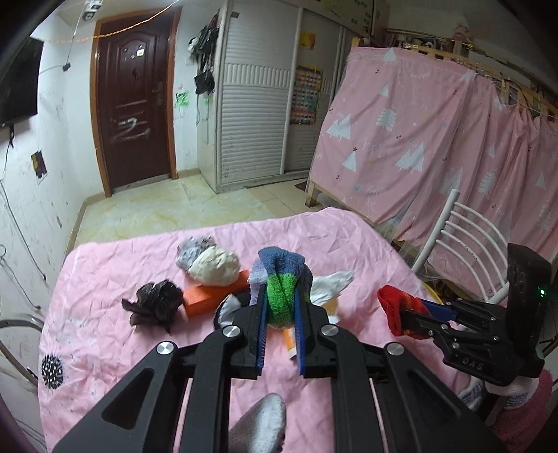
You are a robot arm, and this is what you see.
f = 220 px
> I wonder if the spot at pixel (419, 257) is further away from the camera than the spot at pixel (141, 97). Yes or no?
no
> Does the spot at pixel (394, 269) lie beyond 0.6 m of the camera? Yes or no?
no
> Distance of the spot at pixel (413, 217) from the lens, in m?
1.16
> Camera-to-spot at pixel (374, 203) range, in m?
1.37
